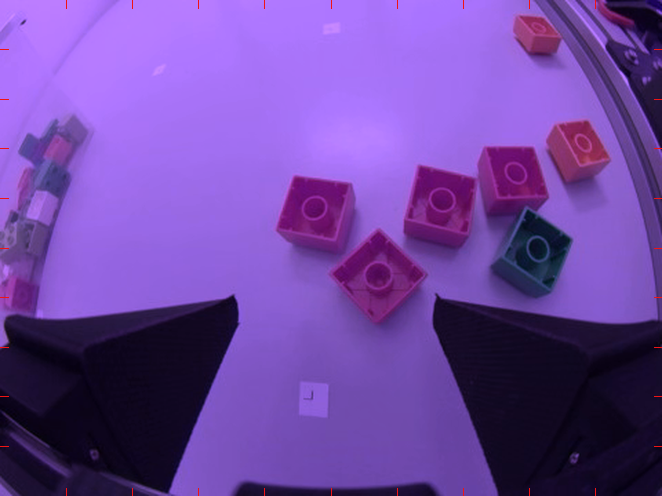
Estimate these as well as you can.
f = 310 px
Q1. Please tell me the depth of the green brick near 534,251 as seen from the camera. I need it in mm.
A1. 134

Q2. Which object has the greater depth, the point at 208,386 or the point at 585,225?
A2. point at 585,225

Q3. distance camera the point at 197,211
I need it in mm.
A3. 193

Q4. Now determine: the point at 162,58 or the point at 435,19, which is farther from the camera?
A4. point at 162,58

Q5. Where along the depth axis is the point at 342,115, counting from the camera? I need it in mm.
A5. 194

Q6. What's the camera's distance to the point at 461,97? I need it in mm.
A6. 182

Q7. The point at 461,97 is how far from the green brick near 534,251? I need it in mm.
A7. 116

